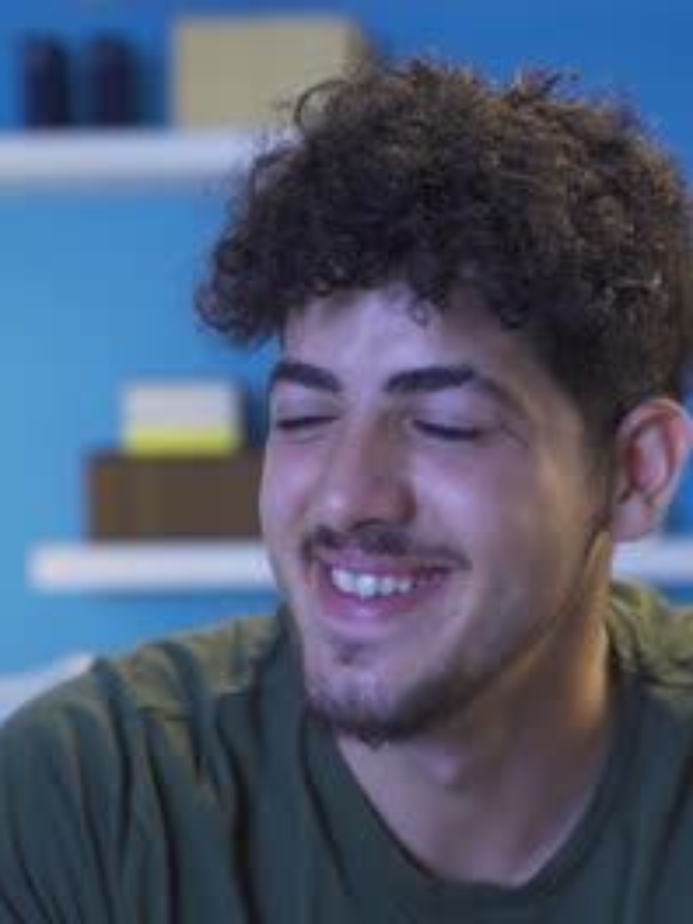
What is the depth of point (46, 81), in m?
2.918
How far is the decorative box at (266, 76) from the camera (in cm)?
281.4
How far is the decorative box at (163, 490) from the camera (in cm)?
287.3
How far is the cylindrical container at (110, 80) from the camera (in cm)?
293.0
